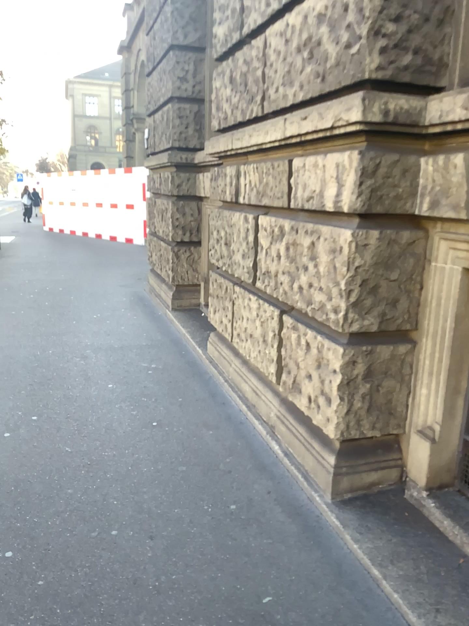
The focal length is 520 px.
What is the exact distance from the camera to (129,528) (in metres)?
2.26

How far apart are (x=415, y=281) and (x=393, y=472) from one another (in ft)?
3.02

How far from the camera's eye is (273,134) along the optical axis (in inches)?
112

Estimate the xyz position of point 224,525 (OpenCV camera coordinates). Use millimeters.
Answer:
(-39, 970, 2281)

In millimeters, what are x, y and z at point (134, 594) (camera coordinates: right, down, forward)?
(-365, 1061, 1902)

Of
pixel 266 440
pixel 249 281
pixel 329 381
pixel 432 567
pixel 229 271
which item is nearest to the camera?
pixel 432 567

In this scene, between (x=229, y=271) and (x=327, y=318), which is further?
(x=229, y=271)

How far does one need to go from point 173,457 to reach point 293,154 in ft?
5.77

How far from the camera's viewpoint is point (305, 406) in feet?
8.64

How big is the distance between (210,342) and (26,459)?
6.29 ft

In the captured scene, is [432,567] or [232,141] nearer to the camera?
[432,567]

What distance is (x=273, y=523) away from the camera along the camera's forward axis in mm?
2293

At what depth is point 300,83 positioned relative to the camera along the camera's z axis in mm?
2502

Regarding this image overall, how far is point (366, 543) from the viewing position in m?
2.11

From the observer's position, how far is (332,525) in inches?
88.5

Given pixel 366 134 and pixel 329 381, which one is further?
pixel 329 381

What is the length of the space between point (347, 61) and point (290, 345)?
1.38 metres

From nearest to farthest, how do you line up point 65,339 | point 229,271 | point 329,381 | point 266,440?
point 329,381 → point 266,440 → point 229,271 → point 65,339

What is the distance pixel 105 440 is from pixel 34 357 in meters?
1.81

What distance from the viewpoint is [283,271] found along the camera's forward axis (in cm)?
284

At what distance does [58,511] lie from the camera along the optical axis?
93.6 inches

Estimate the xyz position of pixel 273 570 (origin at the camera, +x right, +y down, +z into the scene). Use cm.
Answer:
(16, 103, 202)

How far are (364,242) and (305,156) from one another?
660 millimetres
